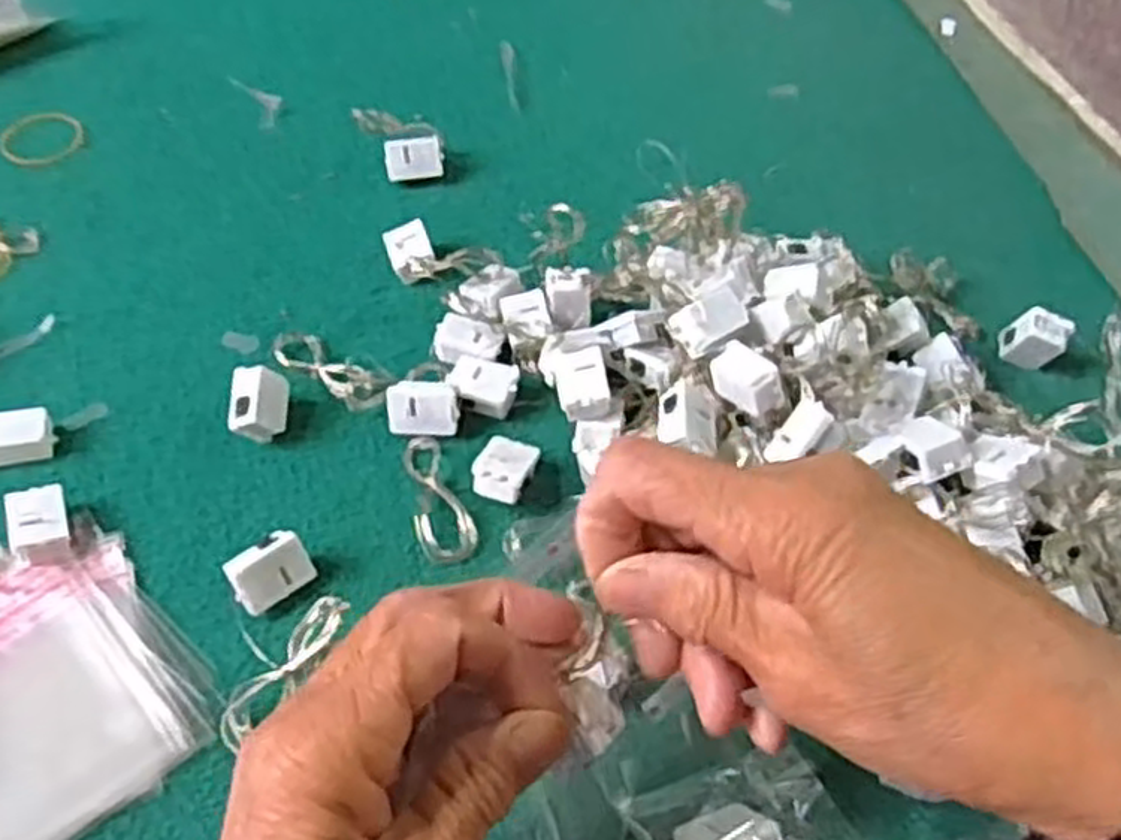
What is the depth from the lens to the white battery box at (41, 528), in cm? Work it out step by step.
Edge pixels: (37, 487), (37, 563)
True size parallel to the image plane ≈ 2.8 cm
Size in the image = 563 - 487 = 76 px
Focal length ≈ 1050 px
Depth = focal length × true size / size in the image = 1050 × 2.8 / 76 = 38.7 cm
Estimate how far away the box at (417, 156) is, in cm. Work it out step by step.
Edge pixels: (383, 159), (444, 159)
True size parallel to the image plane ≈ 3.1 cm
Size in the image = 444 - 383 = 61 px
Depth = focal length × true size / size in the image = 1050 × 3.1 / 61 = 53.4 cm
